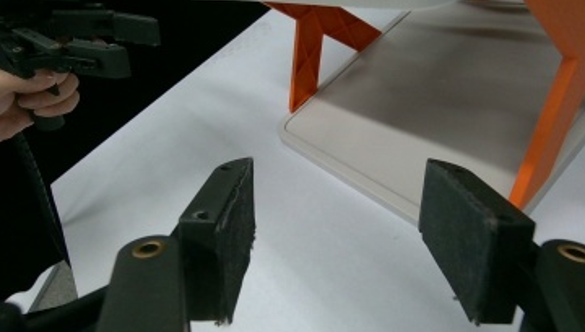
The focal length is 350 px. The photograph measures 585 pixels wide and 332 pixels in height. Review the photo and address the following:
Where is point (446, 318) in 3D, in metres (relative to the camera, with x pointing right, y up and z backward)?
(0.088, -0.087, -0.201)

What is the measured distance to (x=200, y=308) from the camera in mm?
75

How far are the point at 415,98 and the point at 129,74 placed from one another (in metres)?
0.24

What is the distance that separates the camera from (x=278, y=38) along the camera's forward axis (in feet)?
1.80

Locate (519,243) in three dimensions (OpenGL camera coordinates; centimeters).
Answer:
(4.4, -1.5, -6.8)

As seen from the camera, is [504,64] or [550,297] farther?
[504,64]

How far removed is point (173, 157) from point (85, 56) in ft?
0.65

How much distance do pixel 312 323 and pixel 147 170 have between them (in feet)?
1.04

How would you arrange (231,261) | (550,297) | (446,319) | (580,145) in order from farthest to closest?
(580,145) → (446,319) → (231,261) → (550,297)

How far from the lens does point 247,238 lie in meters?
0.09

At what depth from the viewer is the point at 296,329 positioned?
236 millimetres

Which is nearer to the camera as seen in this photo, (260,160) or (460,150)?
(460,150)

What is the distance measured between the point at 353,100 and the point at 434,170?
269 mm

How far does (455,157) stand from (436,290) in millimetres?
99

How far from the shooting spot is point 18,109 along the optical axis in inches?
13.31

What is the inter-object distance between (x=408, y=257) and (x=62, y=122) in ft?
1.16

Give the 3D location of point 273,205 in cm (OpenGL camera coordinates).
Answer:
(-1.6, -3.6, -31.9)

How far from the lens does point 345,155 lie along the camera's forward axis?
0.31 meters

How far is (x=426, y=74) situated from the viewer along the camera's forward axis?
1.082ft

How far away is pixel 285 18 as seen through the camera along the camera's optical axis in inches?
23.18

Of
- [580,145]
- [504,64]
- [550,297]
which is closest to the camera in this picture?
[550,297]

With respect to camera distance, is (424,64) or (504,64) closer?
(504,64)

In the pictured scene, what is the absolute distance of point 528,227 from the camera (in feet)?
0.22
